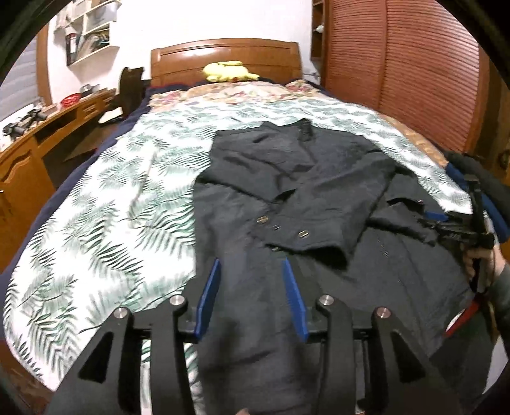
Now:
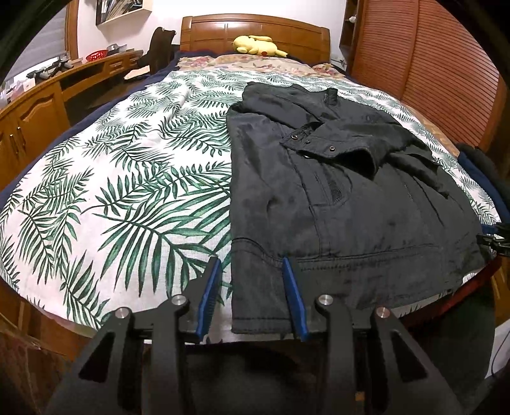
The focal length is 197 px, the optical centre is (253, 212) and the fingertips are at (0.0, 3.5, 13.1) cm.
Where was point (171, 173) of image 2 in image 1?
[145, 290]
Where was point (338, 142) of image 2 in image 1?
[309, 222]
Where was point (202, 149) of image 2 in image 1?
[170, 248]
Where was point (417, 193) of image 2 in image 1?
[400, 258]
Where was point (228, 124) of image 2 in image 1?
[193, 205]
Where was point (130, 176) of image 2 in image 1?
[109, 291]
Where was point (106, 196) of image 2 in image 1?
[94, 313]
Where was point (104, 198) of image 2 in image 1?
[94, 314]
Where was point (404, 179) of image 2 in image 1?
[386, 244]
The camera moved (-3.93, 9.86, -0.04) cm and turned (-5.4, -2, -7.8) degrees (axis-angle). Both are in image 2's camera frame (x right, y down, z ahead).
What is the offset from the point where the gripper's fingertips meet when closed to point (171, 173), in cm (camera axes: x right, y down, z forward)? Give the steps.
In image 1: (145, 290)
Lens distortion: too large to triangulate
Depth ≈ 20.3 cm
Right of the camera ≈ -9.2 cm
Down from the camera ≈ -4.4 cm
From the fingertips = (right, down, depth) − fingertips = (-9.2, -4.4, 20.3) − (0.0, 3.5, 13.1) = (-9.2, -7.9, 7.2) cm
Would the fingertips close on that exact spot? no
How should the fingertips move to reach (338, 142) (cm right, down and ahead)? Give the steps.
In image 1: (309, 222)
Lens distortion: too large to triangulate
Depth ≈ 24.4 cm
Right of the camera ≈ 11.7 cm
Down from the camera ≈ -9.7 cm
From the fingertips = (right, down, depth) − fingertips = (11.7, -9.7, 24.4) − (0.0, 3.5, 13.1) = (11.7, -13.2, 11.3) cm
Would the fingertips close on that exact spot? no
